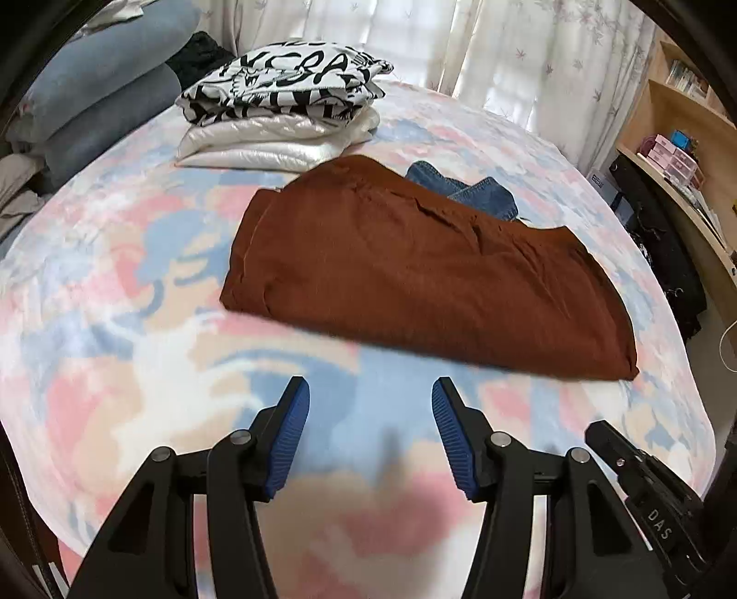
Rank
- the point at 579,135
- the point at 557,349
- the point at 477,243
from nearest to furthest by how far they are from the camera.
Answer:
the point at 557,349 < the point at 477,243 < the point at 579,135

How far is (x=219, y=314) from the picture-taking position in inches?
8.26

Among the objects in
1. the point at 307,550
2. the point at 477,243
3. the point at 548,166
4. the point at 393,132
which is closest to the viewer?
the point at 307,550

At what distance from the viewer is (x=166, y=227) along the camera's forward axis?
0.848 ft

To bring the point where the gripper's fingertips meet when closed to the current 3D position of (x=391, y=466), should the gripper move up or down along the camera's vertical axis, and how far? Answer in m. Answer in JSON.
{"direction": "down", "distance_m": 0.062}

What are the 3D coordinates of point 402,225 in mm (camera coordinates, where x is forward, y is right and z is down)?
(273, 35, -87)

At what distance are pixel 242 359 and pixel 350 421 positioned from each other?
89mm

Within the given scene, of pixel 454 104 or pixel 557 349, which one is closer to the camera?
pixel 557 349

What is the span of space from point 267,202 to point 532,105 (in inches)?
56.64

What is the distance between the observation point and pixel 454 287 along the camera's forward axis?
0.749 ft

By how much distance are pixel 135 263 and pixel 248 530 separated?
29.7cm

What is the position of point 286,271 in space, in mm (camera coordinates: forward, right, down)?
(218, -64, -33)

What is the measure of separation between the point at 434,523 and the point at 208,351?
197mm

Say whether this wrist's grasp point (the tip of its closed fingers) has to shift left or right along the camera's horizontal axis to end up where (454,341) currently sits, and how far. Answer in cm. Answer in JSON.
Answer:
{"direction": "right", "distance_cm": 6.6}

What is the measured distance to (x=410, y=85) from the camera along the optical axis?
0.935 meters

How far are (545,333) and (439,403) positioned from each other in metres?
0.172

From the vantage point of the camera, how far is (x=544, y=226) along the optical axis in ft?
1.390

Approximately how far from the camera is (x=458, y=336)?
207 millimetres

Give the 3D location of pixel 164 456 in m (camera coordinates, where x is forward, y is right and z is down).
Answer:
(0.060, -0.060, 0.043)

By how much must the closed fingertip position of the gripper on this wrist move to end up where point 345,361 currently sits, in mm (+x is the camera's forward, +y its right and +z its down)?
(76, -16, 1)

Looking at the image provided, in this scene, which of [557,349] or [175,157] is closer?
[557,349]

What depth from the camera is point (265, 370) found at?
0.189 m

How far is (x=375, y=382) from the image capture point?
0.655 feet

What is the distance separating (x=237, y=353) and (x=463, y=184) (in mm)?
416

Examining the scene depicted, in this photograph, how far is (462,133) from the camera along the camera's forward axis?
2.032 feet

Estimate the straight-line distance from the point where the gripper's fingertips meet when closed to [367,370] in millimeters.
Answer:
75

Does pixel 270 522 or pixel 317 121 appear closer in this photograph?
pixel 270 522
